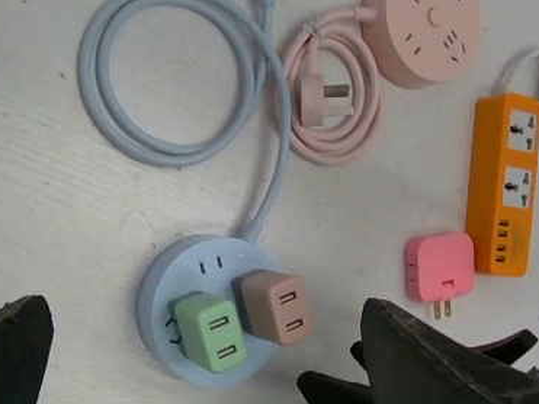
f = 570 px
<question>Which direction should a lid resting on the green plug @ (208,318) be shifted in the image to cover the pink plug @ (440,260) instead, right or left?</question>
<answer>right</answer>
<question>To back away from the pink plug @ (440,260), should the gripper move toward the left or right side of the image?</question>
<answer>left</answer>
<question>Suppose the pink plug @ (440,260) and the green plug @ (208,318) were aligned directly in front of the lens, one behind the other. Which would be hidden, the pink plug @ (440,260) or the green plug @ (208,318)?</question>
<answer>the pink plug</answer>
